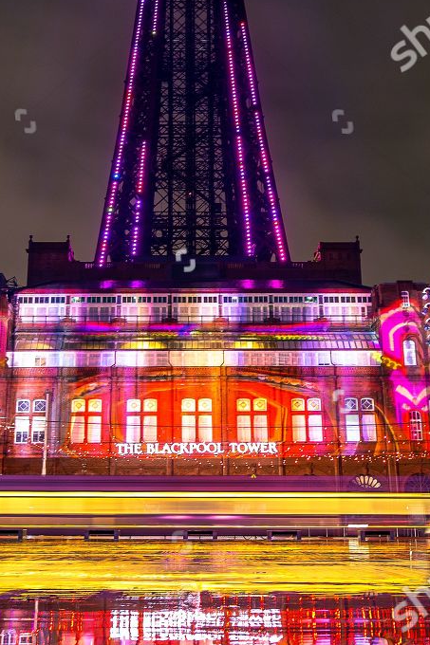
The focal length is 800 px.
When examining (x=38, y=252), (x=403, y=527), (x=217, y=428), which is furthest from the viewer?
(x=38, y=252)

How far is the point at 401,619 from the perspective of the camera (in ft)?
28.8

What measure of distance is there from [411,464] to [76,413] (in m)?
23.7

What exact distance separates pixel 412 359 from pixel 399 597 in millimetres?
46722

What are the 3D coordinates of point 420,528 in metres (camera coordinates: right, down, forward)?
(6.51, 6.55, 26.50)

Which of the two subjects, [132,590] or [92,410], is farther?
[92,410]

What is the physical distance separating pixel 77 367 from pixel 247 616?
47.0 meters

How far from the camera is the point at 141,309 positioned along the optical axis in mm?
57730

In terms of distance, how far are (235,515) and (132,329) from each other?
28.9 m

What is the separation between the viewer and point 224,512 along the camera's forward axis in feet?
97.4

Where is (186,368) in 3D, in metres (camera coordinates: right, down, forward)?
(-2.00, 3.13, 55.58)

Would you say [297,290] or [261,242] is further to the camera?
[261,242]

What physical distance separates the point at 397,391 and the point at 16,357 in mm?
26144

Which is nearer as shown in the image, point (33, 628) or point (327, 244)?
point (33, 628)

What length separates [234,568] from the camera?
15454mm

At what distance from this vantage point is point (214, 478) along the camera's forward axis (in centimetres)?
3762

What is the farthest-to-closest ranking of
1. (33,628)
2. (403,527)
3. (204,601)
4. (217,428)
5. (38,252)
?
(38,252)
(217,428)
(403,527)
(204,601)
(33,628)

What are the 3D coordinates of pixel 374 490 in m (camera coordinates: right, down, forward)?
(6.42, 6.78, 33.41)

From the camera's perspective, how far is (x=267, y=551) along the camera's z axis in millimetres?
20339

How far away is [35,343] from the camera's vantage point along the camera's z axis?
55.4 metres

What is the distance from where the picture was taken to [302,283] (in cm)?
6027

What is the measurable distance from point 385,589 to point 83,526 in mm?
18010

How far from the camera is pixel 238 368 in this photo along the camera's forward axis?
2197 inches
